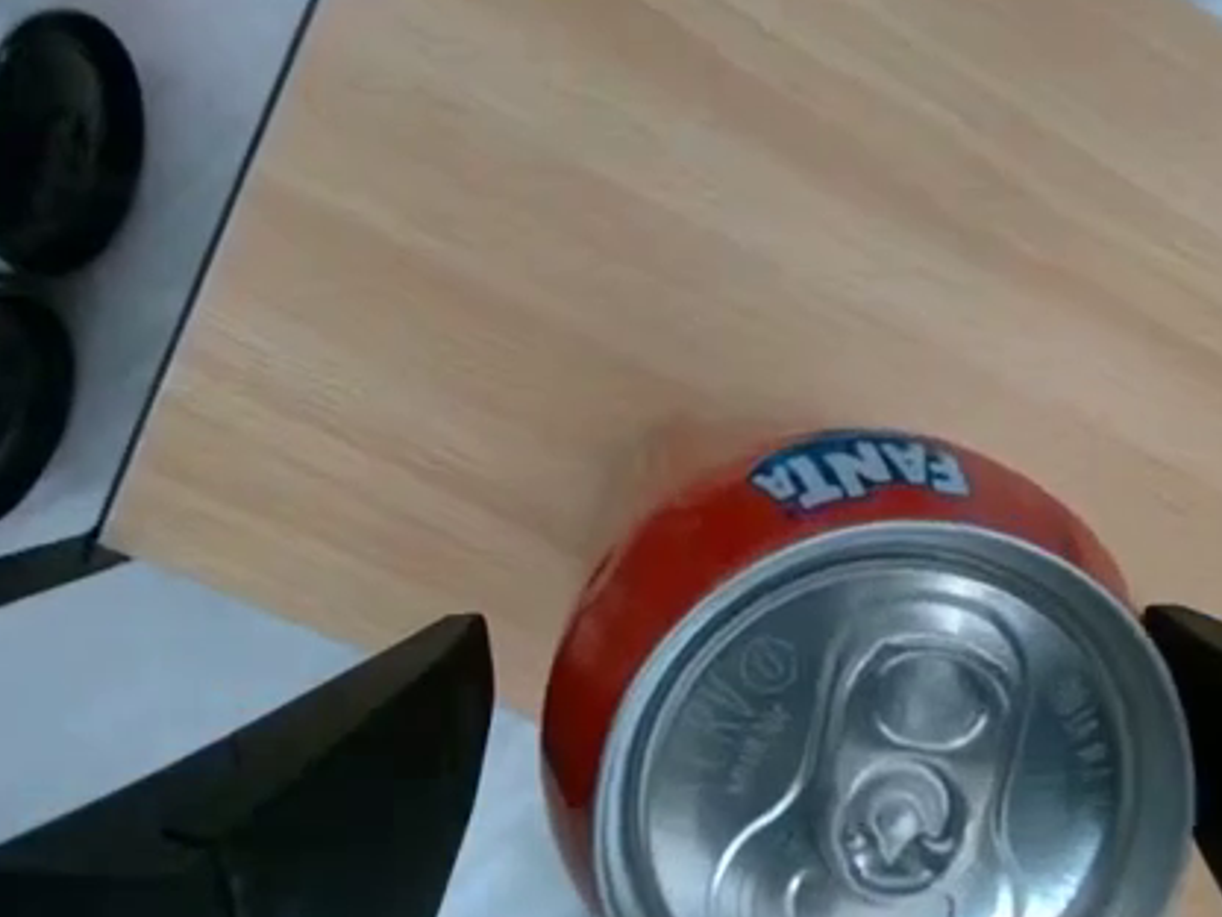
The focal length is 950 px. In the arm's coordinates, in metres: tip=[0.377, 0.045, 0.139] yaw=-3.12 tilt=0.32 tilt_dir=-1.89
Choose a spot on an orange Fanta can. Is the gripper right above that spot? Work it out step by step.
Orange Fanta can: pixel (870, 774)
Where the gripper would land: (814, 671)
Offset right in the picture: about 0.000 m
Offset up in the picture: about -0.004 m
Picture right, in the arm's axes = (cos(yaw), sin(yaw)) = (cos(-3.12), sin(-3.12)) = (-1.000, -0.022)
Picture up, in the arm's axes = (-sin(yaw), cos(yaw)) = (0.022, -1.000)
Move = offset right * picture right + offset up * picture up = 0.000 * (-1.000, -0.022) + (-0.004) * (0.022, -1.000) = (0.000, 0.004) m
Goal = tip + move = (0.377, 0.045) + (0.000, 0.004) = (0.377, 0.049) m
Distance to move = sqrt(0.000^2 + 0.004^2) = 0.004 m
Lined up (within 0.02 m)? 0.004 < 0.02, so yes
